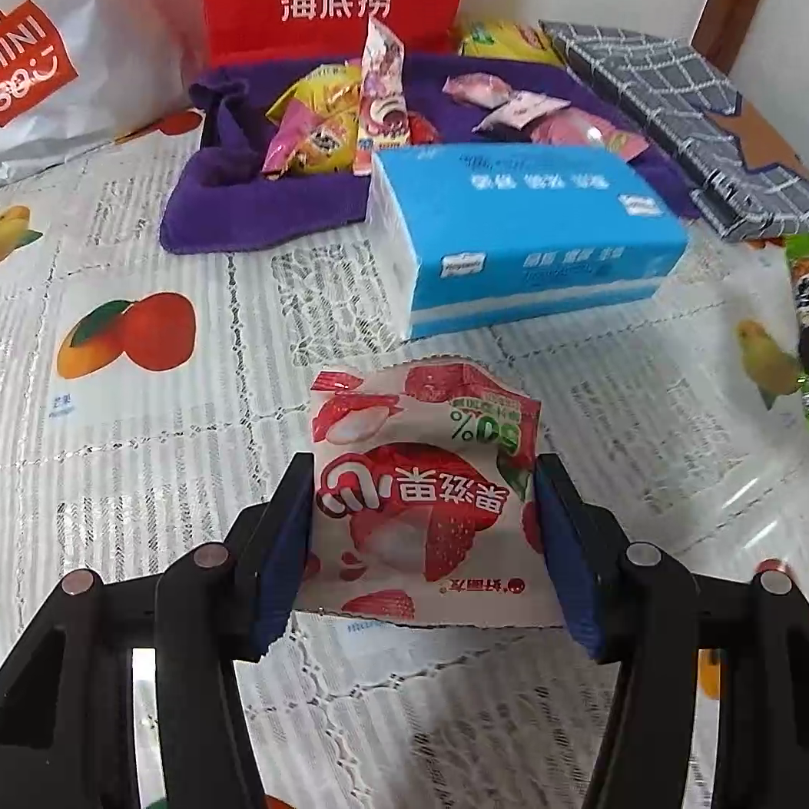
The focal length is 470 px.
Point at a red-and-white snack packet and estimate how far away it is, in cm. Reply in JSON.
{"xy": [426, 526], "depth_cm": 9.7}
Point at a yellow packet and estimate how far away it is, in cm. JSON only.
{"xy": [495, 37], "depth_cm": 41.1}
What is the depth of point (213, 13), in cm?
29.0
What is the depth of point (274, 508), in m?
0.09
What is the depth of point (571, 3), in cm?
46.4
